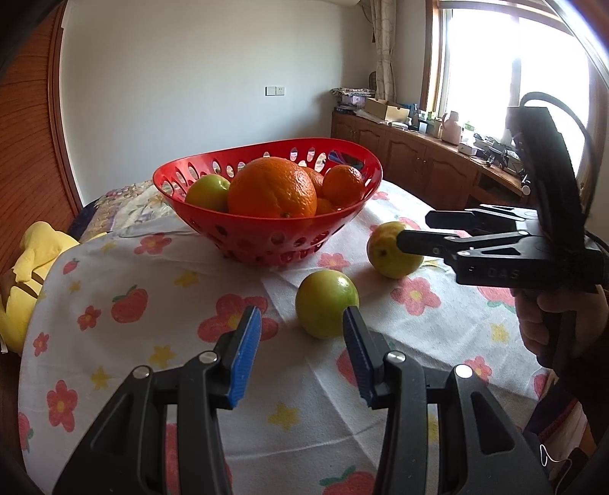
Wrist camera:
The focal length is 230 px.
dist the spot at (416, 324) to the spot at (375, 247) (cm)	8.4
camera proximity the spot at (416, 324) vs the spot at (295, 66)	spot at (416, 324)
measured depth of the spot at (375, 247) (cm)	21.7
